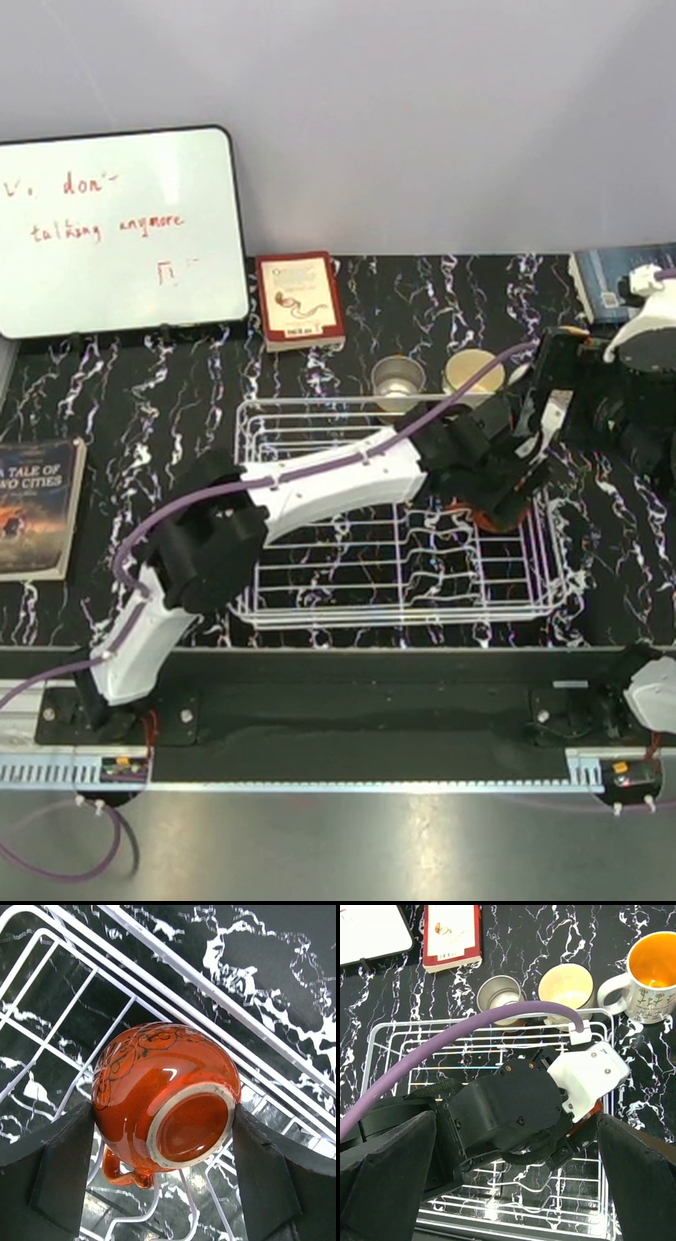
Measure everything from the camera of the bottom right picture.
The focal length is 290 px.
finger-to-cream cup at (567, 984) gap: 406mm.
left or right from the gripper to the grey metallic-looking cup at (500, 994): Left.
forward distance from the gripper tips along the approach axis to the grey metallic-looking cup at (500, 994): 385mm.
